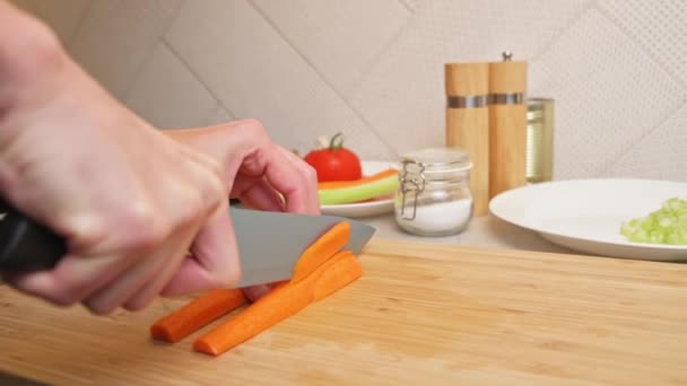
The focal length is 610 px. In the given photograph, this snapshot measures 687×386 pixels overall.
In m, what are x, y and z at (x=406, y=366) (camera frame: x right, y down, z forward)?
(0.06, 0.15, 0.54)

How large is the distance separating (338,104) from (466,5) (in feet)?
1.13

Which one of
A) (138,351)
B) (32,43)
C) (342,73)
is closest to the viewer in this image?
(32,43)

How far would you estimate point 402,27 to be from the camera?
3.99 ft

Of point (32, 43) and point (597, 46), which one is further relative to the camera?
point (597, 46)

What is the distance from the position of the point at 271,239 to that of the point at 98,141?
35 centimetres

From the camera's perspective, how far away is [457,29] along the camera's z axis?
117 centimetres

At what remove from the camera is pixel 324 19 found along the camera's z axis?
1.30 meters

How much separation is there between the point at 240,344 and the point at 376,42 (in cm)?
81

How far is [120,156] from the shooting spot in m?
0.31

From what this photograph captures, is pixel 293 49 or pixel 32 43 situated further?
pixel 293 49

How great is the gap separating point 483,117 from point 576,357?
0.53m

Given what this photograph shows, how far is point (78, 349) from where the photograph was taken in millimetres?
609

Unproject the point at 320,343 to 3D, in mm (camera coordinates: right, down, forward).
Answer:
(-23, 147, 597)

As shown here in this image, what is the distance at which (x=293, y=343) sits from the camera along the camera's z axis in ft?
1.98

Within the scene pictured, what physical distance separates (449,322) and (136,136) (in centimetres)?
40

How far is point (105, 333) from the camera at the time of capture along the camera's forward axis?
0.64 metres

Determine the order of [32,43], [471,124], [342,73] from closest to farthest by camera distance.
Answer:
[32,43] < [471,124] < [342,73]

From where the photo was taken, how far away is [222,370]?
1.84ft

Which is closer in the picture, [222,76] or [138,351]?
[138,351]

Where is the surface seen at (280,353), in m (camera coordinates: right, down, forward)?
(-0.06, 0.15, 0.58)

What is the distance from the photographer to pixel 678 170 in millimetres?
1077

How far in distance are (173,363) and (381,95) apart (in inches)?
32.6
